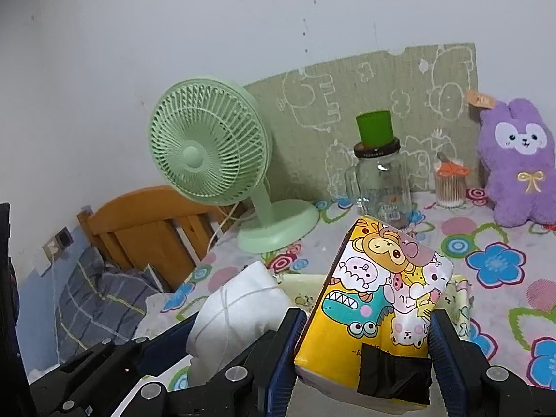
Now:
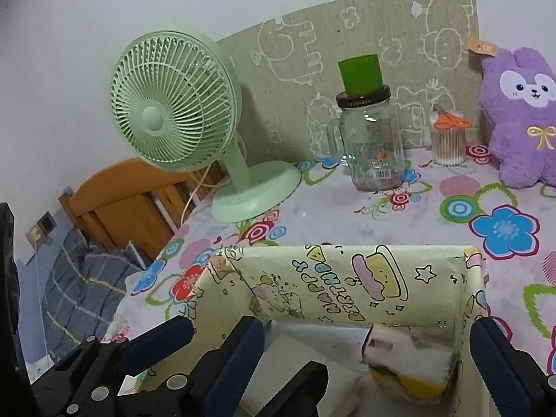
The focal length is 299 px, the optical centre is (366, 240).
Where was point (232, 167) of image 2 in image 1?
[257, 203]
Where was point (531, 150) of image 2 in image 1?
[521, 193]
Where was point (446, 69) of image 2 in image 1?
[449, 120]
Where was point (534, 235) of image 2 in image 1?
[521, 267]
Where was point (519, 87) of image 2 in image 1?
[511, 137]
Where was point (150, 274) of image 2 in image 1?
[179, 295]
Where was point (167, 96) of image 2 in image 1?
[206, 138]
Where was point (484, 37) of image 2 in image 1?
[482, 90]
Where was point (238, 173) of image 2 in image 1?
[263, 208]
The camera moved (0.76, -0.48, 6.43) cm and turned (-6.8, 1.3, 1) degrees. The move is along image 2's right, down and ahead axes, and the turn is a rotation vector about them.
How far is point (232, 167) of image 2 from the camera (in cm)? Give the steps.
Match in image 1: (257, 203)
Lens distortion: too large to triangulate
Estimated depth ≈ 45.4 cm
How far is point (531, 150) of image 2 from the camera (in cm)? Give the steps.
Match in image 1: (521, 193)
Lens distortion: too large to triangulate
Estimated depth ≈ 33.5 cm
